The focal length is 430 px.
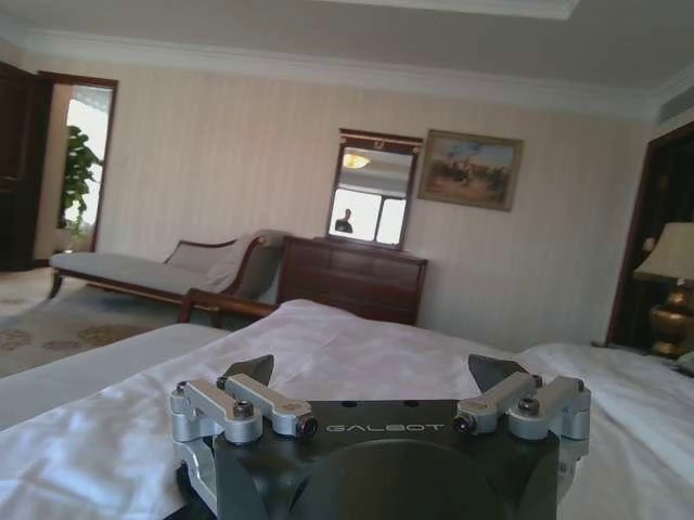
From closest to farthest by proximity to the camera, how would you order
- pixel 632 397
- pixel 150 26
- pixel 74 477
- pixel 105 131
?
pixel 74 477 → pixel 632 397 → pixel 150 26 → pixel 105 131

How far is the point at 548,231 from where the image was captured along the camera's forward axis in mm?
3459

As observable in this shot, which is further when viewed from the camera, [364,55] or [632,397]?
[364,55]

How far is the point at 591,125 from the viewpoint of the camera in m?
3.38

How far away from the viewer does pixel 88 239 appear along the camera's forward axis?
4.48m

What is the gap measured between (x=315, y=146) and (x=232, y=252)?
1.18 metres

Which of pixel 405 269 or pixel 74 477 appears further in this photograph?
pixel 405 269

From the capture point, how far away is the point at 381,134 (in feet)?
11.73

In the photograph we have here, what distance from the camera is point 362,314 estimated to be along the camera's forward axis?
3.28 meters

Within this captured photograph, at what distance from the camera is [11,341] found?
8.006ft

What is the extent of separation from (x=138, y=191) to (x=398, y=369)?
12.252ft

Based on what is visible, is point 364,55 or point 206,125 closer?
point 364,55

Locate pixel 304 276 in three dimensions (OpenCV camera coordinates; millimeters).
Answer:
(-350, 99, 3348)

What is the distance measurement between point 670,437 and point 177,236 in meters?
3.92

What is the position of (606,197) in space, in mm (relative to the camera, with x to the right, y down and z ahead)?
(2050, -528, 3376)

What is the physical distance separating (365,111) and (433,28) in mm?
932

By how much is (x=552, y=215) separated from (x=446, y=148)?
101.7cm

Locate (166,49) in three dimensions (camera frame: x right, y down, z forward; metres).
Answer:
(-1.697, -1.999, 3.946)

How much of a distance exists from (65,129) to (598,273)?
5.28m

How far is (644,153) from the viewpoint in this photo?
331.5cm

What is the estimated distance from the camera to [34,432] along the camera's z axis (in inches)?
22.10

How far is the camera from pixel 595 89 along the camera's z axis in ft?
11.03

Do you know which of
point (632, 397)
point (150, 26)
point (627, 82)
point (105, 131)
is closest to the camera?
point (632, 397)
